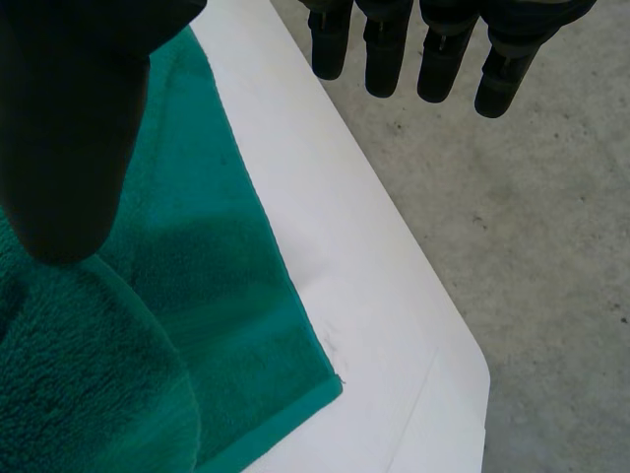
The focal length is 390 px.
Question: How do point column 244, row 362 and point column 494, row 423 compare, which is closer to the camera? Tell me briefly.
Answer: Point column 244, row 362, it seems.

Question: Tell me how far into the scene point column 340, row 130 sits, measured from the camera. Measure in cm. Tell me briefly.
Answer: About 66.8 cm.

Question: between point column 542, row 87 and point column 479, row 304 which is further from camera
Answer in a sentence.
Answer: Point column 479, row 304 is the more distant one.

